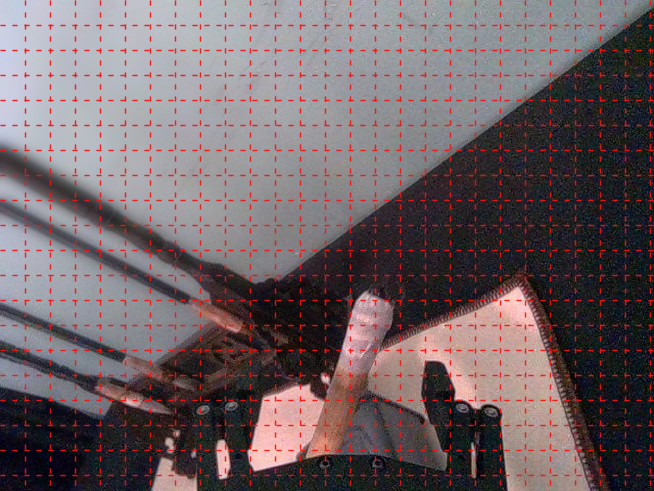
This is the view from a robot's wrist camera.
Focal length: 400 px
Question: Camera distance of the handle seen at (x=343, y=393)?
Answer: 162 millimetres

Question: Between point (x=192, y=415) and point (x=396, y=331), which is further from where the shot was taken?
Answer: Point (x=192, y=415)

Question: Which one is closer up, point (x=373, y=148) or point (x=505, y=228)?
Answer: Point (x=505, y=228)

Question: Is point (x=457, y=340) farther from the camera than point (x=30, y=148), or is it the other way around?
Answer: Point (x=30, y=148)

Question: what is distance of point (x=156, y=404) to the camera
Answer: 397 millimetres

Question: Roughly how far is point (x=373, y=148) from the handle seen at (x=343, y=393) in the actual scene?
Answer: 252 millimetres

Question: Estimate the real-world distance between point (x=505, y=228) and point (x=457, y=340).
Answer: 81 millimetres

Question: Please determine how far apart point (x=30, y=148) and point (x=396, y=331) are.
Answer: 390 millimetres

